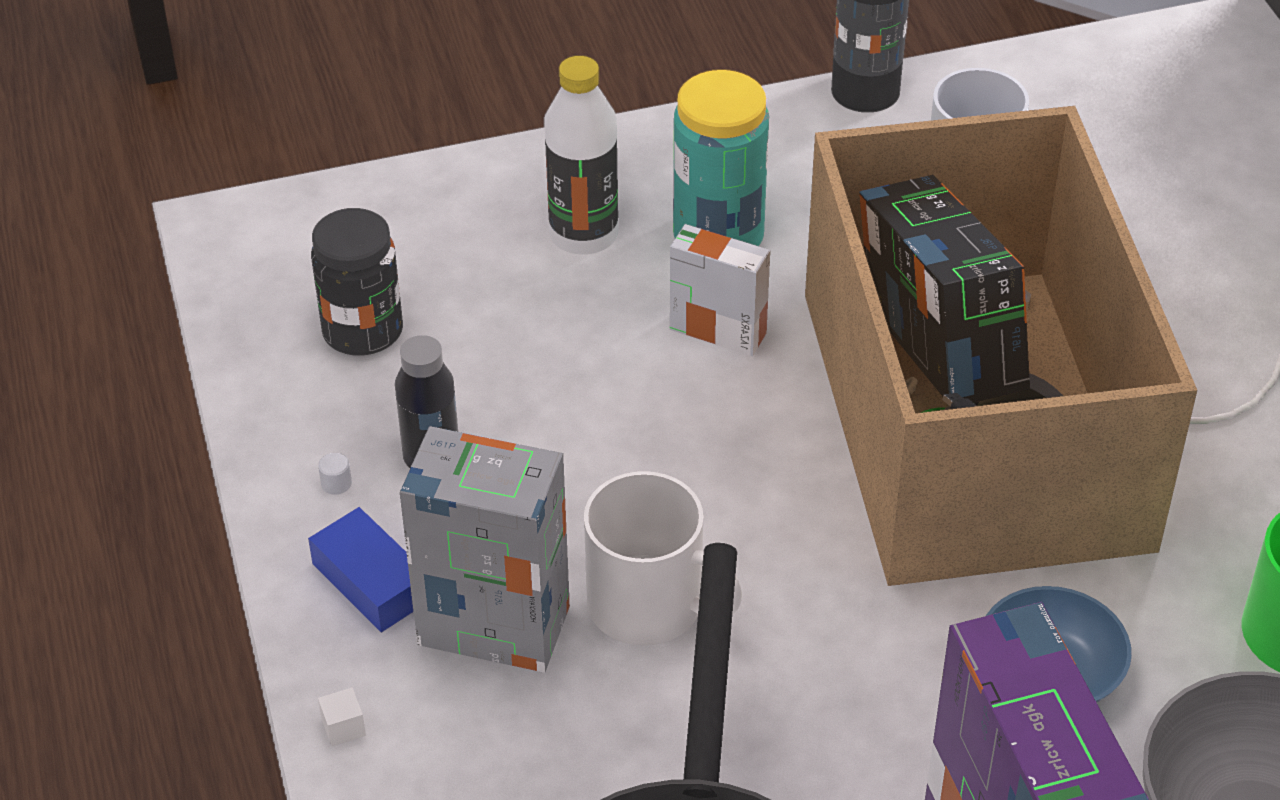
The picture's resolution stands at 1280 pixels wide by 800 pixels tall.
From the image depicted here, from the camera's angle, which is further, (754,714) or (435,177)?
(435,177)

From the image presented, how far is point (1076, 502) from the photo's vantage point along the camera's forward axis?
168.1 cm

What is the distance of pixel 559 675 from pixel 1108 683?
0.375 meters

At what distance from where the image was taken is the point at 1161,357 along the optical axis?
165.5 cm

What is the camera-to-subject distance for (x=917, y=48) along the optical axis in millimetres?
3605

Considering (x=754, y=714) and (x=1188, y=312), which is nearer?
(x=754, y=714)

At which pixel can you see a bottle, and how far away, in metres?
[581, 161], 1.883 metres

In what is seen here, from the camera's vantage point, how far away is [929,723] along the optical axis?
1635 mm

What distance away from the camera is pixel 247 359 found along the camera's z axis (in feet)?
6.155

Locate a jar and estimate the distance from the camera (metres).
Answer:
(356, 281), 1.812 metres

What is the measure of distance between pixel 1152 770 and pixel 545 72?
218.3 cm

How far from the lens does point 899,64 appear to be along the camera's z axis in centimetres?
205.5

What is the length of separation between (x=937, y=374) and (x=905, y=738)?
26.3 cm

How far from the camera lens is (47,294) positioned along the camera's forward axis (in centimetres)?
325.2

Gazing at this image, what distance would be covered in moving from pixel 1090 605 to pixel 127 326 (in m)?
1.846

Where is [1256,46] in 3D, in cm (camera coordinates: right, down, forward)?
(54.6, -31.3, 213.6)

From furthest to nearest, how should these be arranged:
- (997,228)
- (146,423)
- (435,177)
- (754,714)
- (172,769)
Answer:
(146,423) > (172,769) > (435,177) > (997,228) > (754,714)

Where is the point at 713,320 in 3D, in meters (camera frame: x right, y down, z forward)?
(0.057, -0.062, 1.865)

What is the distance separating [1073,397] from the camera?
1610 millimetres
